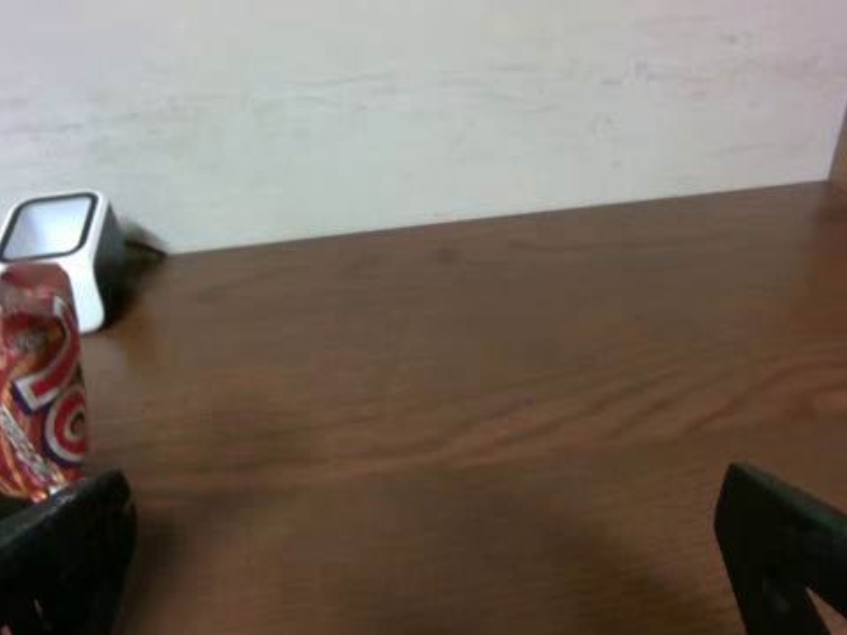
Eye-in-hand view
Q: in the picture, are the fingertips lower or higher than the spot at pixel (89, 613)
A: Higher.
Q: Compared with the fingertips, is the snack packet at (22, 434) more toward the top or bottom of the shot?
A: Top.
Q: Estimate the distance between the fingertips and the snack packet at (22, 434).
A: Approximately 18.2 cm.
